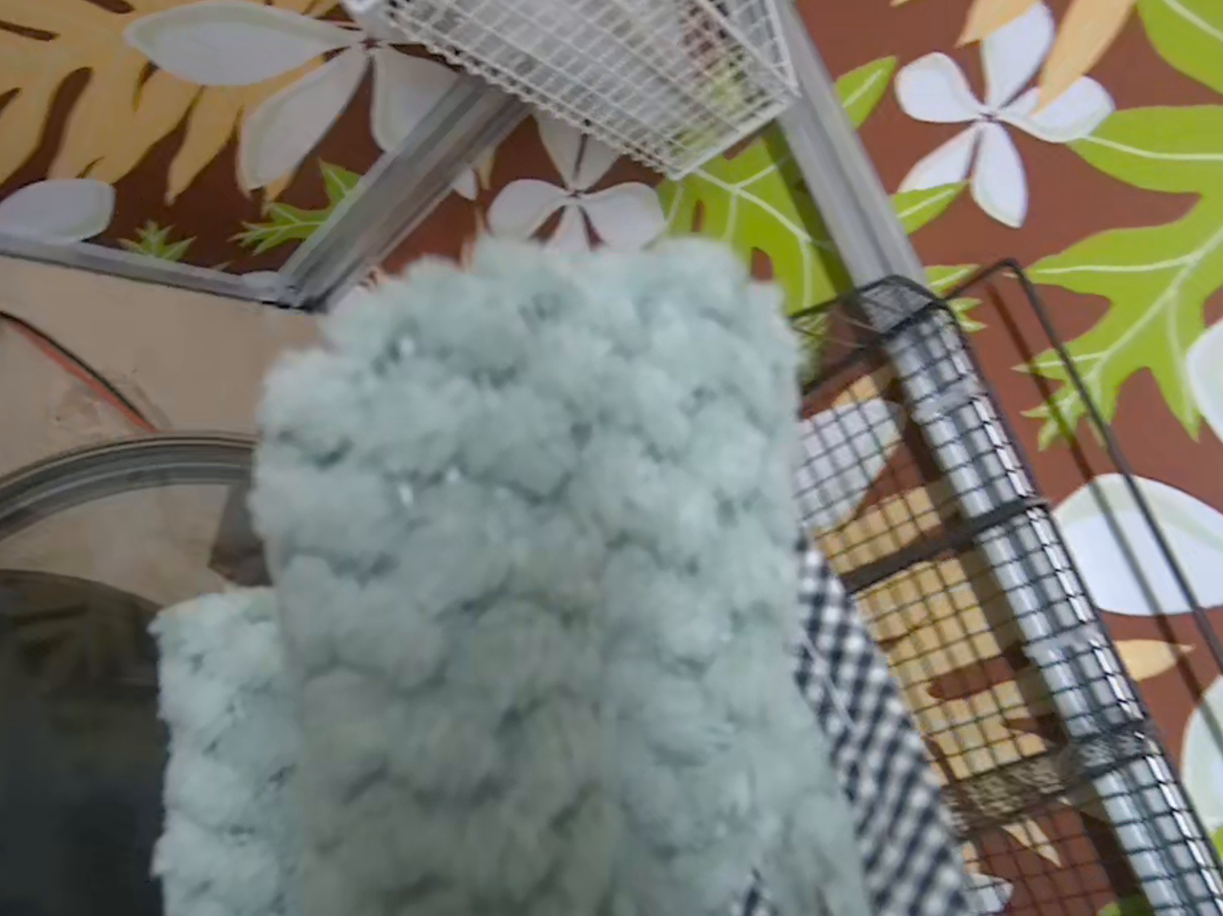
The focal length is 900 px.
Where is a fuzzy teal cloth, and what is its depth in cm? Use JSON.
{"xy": [494, 771], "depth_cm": 6.5}
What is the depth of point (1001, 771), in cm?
49.2
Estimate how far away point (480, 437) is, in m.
0.065
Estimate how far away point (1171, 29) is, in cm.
42.3
